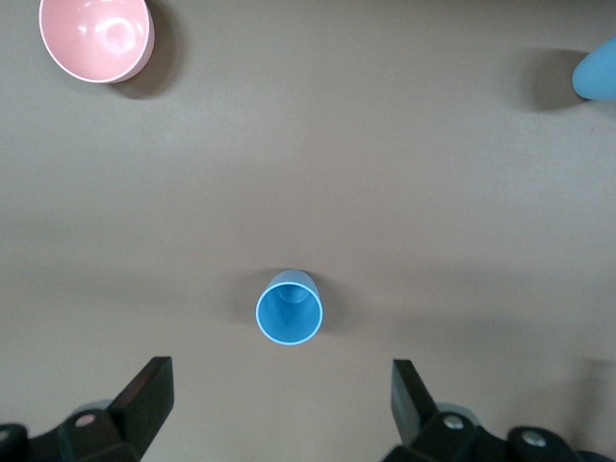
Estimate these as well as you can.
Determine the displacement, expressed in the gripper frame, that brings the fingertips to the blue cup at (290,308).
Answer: 1.4 centimeters to the left, 8.9 centimeters down and 35.4 centimeters forward
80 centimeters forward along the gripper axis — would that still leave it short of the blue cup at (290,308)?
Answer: No
